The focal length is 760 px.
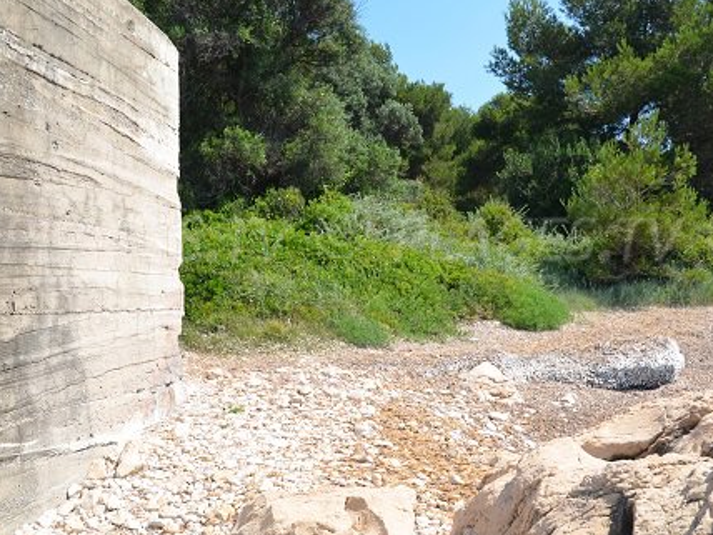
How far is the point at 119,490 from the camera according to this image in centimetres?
361

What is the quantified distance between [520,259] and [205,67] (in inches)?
276

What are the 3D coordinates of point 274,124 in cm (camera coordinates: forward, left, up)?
(1449, 157, 273)

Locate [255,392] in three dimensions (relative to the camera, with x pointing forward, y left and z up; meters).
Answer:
(5.54, 0.73, -0.91)

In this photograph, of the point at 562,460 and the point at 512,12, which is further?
the point at 512,12

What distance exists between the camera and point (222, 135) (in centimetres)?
1396

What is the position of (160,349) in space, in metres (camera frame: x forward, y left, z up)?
(4.51, 1.15, -0.48)

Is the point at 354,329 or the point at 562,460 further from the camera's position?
the point at 354,329

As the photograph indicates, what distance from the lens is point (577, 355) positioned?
7.50 metres

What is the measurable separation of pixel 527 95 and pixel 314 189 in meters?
10.6

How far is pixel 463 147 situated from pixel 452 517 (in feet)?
83.1

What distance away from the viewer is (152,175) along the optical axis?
4.43 meters

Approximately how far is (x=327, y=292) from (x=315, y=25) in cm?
708

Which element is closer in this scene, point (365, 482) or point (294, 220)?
point (365, 482)

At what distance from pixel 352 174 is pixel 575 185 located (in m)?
6.02

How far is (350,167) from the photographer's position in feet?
52.8

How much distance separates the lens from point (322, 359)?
740cm

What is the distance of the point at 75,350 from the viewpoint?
3.59m

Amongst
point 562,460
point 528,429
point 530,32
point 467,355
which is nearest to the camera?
point 562,460

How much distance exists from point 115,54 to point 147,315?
4.67 feet

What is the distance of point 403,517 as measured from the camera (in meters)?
3.25

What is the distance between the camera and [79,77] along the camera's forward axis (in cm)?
366

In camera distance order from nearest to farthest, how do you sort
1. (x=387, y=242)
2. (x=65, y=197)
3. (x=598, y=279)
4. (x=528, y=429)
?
(x=65, y=197)
(x=528, y=429)
(x=387, y=242)
(x=598, y=279)
